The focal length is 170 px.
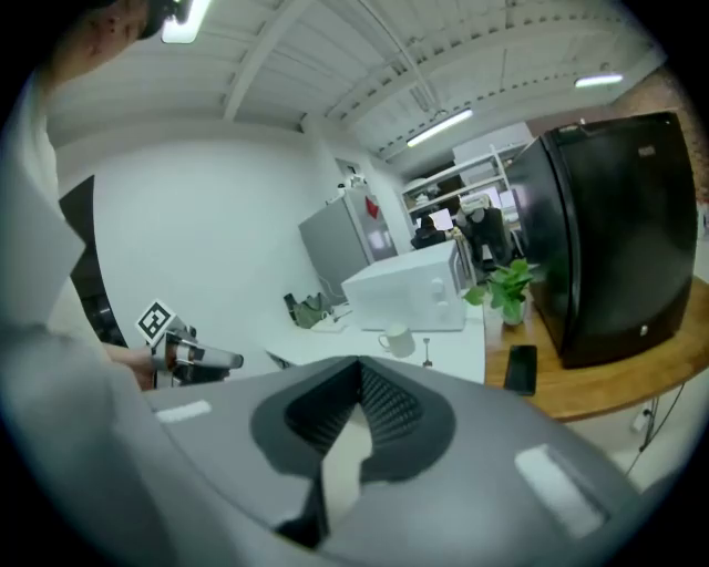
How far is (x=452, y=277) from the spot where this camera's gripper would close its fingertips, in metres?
0.451

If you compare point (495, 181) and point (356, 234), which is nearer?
point (356, 234)

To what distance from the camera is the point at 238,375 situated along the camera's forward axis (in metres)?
0.842

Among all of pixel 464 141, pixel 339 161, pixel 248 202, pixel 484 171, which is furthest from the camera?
pixel 484 171

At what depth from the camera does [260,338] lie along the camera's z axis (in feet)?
3.309

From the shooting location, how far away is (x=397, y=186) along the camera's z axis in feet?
11.262

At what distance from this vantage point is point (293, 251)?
1.311m

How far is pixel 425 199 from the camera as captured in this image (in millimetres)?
3149

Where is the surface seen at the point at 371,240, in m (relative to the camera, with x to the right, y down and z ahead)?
(0.107, -0.256, 1.115)

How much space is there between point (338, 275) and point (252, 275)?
0.630 meters

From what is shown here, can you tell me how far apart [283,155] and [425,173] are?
4076 mm

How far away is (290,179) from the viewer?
1.405 meters

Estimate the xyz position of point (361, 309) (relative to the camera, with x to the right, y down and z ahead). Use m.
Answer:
(0.025, 0.135, 0.720)

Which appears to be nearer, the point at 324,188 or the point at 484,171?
the point at 324,188

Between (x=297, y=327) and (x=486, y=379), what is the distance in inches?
45.12

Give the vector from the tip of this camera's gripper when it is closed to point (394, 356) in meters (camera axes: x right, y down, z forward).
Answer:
(0.137, 0.206, 0.415)

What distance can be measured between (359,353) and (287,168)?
1.705m

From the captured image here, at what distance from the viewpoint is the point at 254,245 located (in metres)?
1.092

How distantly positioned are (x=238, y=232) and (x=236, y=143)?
87.6cm

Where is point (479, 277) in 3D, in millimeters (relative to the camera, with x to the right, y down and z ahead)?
(1629, -14, 1925)

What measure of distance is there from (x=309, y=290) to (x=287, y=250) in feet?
1.220

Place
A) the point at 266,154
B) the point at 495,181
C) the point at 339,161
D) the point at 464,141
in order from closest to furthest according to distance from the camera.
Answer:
1. the point at 266,154
2. the point at 339,161
3. the point at 495,181
4. the point at 464,141

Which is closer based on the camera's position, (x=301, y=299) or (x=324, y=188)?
(x=301, y=299)

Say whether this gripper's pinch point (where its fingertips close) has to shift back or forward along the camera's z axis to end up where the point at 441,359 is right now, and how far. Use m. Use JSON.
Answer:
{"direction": "forward", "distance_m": 0.319}

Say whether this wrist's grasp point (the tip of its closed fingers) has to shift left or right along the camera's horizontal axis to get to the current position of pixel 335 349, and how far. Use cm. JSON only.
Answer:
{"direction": "left", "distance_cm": 8.5}

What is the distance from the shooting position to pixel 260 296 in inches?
42.18

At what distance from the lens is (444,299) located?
0.481 meters
